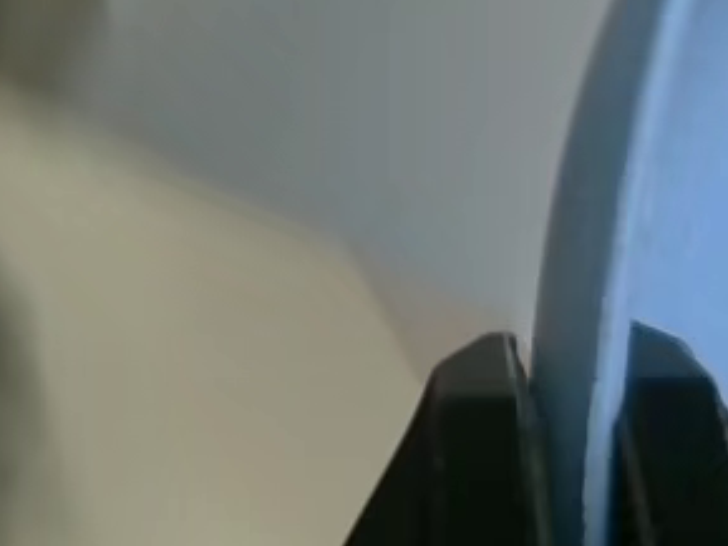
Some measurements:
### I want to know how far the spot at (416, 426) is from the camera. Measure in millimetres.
75

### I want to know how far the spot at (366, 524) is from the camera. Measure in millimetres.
69

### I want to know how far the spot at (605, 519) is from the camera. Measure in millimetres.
69

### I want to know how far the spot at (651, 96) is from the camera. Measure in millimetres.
76

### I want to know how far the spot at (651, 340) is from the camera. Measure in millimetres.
78

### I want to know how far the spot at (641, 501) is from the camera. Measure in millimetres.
65

